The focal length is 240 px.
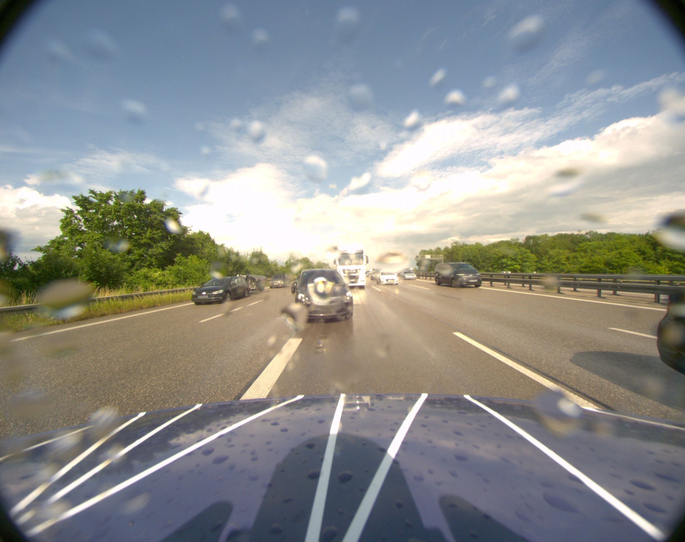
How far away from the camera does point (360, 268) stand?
2059 centimetres

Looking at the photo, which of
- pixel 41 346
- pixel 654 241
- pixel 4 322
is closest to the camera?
pixel 41 346

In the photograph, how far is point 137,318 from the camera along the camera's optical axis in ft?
32.5

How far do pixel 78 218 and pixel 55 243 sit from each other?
2544 millimetres

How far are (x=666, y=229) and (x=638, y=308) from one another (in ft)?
236

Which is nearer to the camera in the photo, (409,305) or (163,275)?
(409,305)

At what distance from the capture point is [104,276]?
1354 cm

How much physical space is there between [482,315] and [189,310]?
12.6m

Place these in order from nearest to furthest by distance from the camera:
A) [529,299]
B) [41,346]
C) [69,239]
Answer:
[41,346] < [529,299] < [69,239]

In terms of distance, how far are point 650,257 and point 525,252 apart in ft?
65.2

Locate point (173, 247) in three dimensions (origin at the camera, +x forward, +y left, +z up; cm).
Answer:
(2860, 2022, 315)

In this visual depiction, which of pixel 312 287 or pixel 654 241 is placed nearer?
pixel 312 287

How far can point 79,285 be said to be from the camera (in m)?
12.8

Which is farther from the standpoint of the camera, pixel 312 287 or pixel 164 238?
pixel 164 238

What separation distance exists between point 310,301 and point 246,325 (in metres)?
2.53

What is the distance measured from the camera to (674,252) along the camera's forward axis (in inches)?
1696

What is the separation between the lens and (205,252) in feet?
102

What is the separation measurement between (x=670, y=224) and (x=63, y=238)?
92.3 meters

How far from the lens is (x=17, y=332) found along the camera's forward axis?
7434mm

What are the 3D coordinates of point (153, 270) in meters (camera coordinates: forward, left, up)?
(19.01, 15.02, 0.28)

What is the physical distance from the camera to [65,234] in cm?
1884

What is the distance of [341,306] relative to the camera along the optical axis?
723cm

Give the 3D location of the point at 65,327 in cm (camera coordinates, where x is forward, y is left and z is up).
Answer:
(853, 987, -190)
